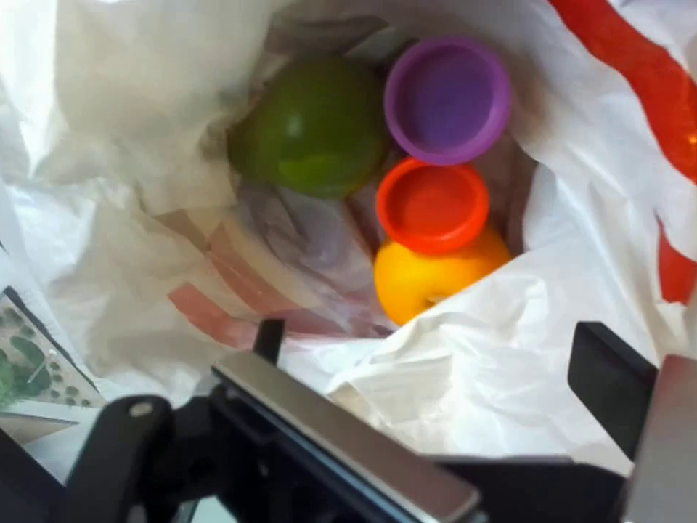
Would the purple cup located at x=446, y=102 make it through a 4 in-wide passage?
yes
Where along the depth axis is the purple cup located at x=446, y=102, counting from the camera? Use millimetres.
217 mm
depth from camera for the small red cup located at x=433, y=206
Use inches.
9.9 in
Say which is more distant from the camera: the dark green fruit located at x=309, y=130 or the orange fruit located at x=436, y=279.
the orange fruit
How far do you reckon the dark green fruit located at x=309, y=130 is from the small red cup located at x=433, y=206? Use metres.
0.069 m
